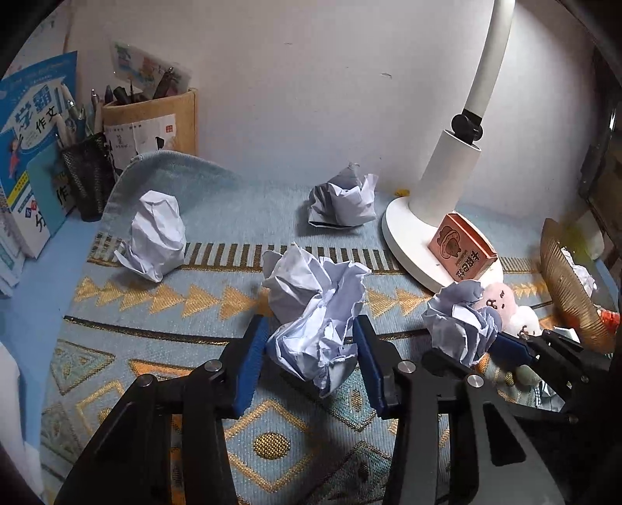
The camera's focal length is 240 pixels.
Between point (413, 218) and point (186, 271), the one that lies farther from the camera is point (413, 218).
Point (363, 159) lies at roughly 25.9 cm from the camera.
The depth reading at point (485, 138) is 23.3 cm.
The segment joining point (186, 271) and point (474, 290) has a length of 20.3 cm.
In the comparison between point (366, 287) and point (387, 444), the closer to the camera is point (387, 444).
